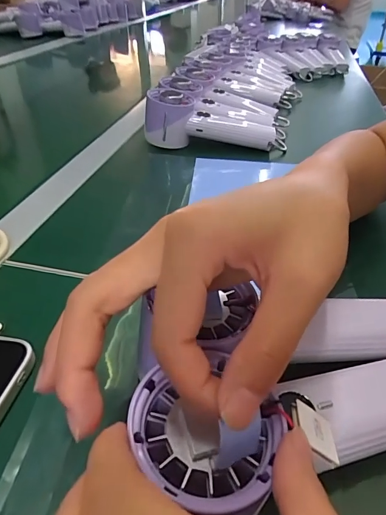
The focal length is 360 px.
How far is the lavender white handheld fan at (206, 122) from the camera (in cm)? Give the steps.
Opposite edges: (144, 126), (276, 128)
Actual size ≈ 18.0 cm
Size in pixels = √((276 − 144)² + (128 − 126)²) = 132 px
Distance = focal length × actual size ÷ size in pixels = 360 × 18.0 ÷ 132 = 49.1 cm
